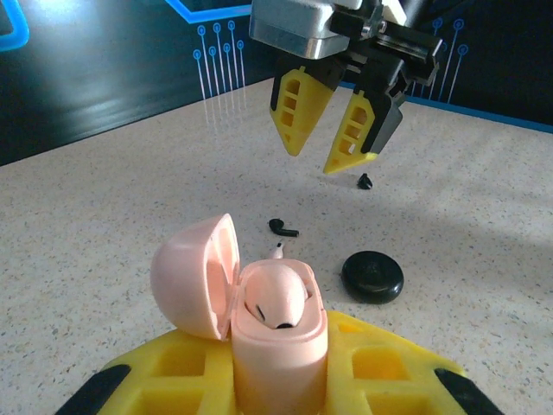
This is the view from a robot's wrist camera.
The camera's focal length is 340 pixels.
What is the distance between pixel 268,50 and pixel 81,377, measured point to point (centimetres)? 72.4cm
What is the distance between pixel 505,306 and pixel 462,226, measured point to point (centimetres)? 9.7cm
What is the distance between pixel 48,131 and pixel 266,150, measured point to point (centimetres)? 33.4cm
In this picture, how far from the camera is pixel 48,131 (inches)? 20.0in
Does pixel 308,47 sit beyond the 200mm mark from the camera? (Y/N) N
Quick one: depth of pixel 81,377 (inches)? 8.8in
